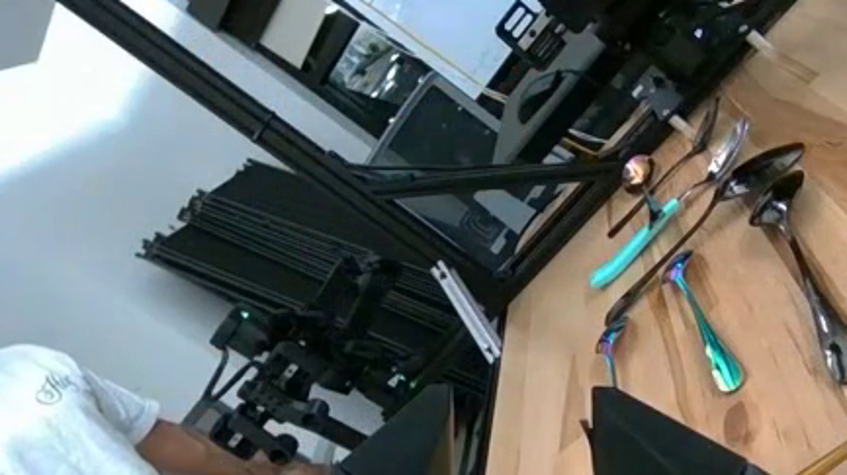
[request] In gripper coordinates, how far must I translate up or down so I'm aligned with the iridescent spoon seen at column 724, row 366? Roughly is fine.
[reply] down 5 inches
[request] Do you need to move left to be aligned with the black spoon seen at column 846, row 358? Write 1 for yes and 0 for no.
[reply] 0
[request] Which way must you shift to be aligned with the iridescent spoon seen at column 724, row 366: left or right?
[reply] right
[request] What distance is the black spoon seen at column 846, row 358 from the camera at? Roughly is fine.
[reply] approximately 12 inches
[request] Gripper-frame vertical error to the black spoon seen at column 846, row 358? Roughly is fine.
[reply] down 3 inches
